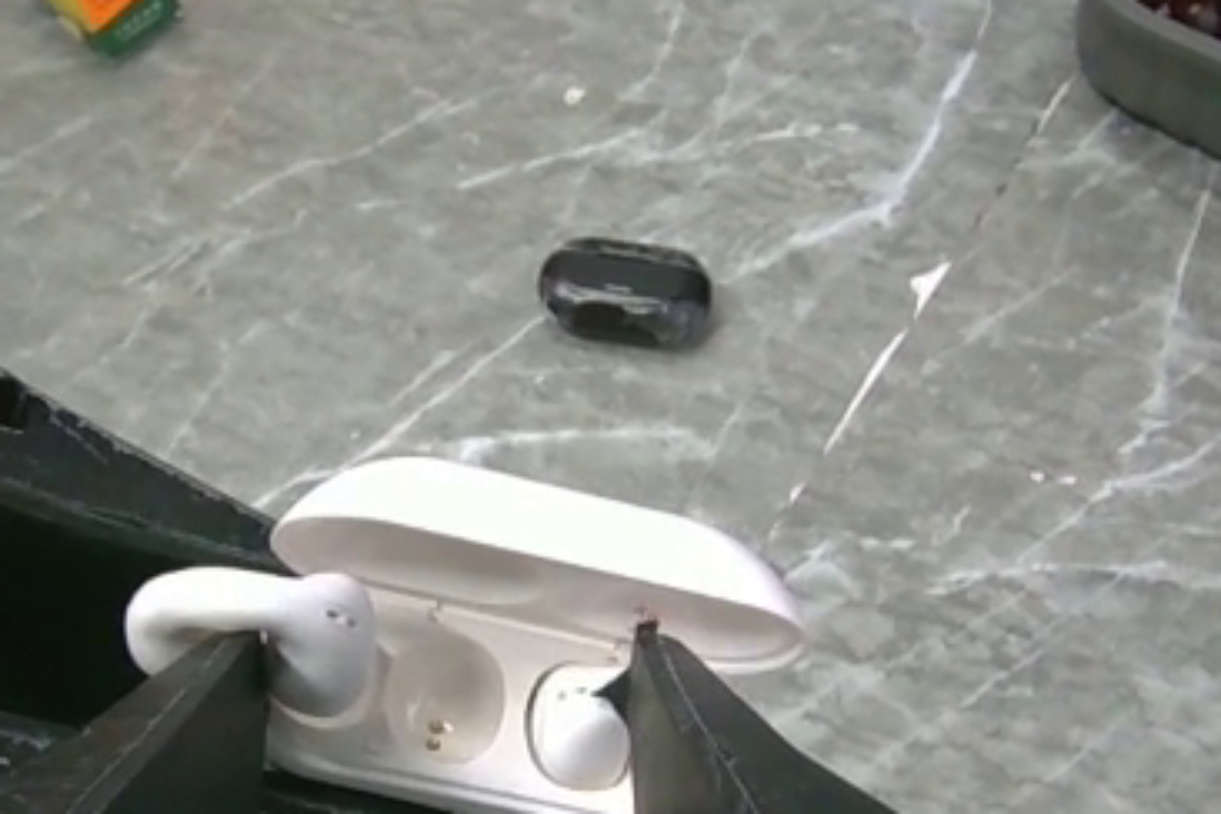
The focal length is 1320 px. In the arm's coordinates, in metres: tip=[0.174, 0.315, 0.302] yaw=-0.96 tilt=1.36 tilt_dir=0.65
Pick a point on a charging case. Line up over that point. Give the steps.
Charging case: at (505, 578)
Where the gripper would land: (451, 684)
Offset right in the image ≈ 0.007 m
Offset up in the image ≈ 0.010 m
Image right, in the arm's axes = (cos(yaw), sin(yaw)) = (cos(-0.96), sin(-0.96)) = (0.574, -0.819)
Image up, in the arm's axes = (-sin(yaw), cos(yaw)) = (0.819, 0.574)
Move = offset right × image right + offset up × image up = 0.007 × (0.574, -0.819) + 0.010 × (0.819, 0.574) = (0.012, 0.000) m
Goal = tip + move = (0.174, 0.315) + (0.012, 0.000) = (0.186, 0.315) m
Length of the move = √(0.012² + 0.000²) = 0.012 m
Already lined up (within 0.02 m)? 0.012 < 0.02, so yes
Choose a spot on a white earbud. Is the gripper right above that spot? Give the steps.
White earbud: at (578, 735)
Where the gripper would land: (451, 684)
Offset right in the image ≈ 0.014 m
Offset up in the image ≈ -0.006 m
Image right, in the arm's axes = (cos(yaw), sin(yaw)) = (cos(-0.96), sin(-0.96)) = (0.574, -0.819)
Image up, in the arm's axes = (-sin(yaw), cos(yaw)) = (0.819, 0.574)
Move = offset right × image right + offset up × image up = 0.014 × (0.574, -0.819) + (-0.006) × (0.819, 0.574) = (0.003, -0.015) m
Goal = tip + move = (0.174, 0.315) + (0.003, -0.015) = (0.177, 0.300) m
Length of the move = √(0.003² + (-0.015)²) = 0.015 m
Lined up (within 0.02 m)? 0.015 < 0.02, so yes
